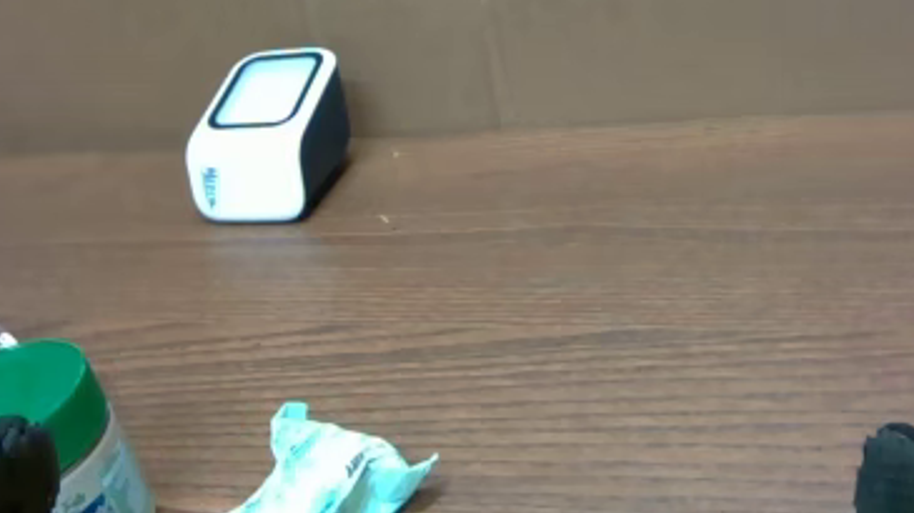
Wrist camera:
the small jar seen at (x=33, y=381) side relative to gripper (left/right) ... left
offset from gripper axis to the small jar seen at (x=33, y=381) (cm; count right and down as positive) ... [-16.4, 12.6]
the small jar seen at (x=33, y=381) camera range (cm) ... 29.9
